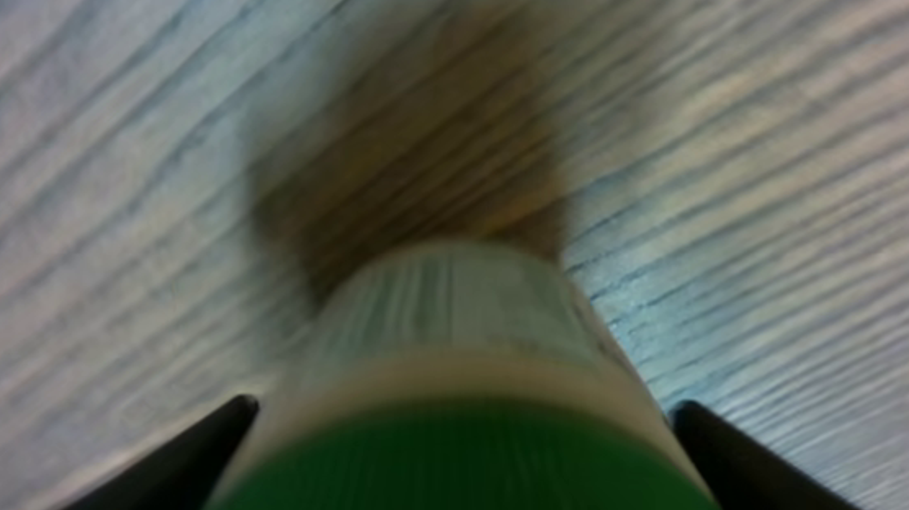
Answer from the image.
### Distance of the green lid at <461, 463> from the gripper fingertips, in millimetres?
39

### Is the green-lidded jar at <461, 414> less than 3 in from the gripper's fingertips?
Yes.

